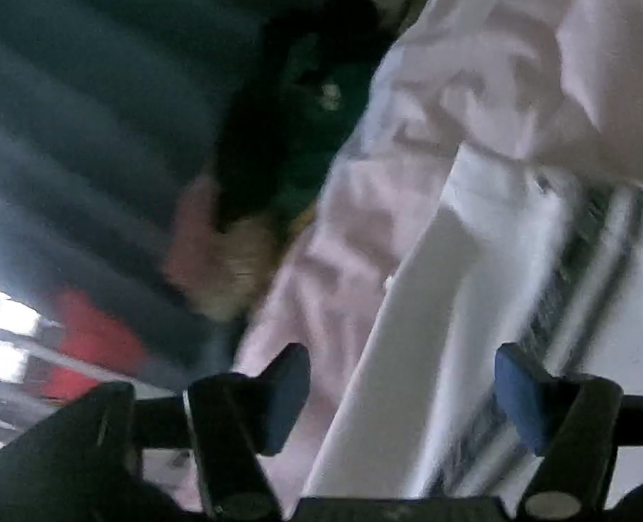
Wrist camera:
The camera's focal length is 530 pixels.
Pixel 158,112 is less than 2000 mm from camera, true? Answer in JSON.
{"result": true}

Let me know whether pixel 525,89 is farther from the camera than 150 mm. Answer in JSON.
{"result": true}

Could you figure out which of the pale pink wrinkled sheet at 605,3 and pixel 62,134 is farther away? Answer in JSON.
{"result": "pixel 62,134"}

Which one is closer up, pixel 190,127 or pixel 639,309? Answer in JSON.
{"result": "pixel 639,309"}

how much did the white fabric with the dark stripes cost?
i can't tell its price from a photo.

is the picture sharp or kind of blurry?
it's pretty soft and blurry, especially in the background.

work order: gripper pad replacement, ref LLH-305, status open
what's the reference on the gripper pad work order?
the reference is LLH-305.

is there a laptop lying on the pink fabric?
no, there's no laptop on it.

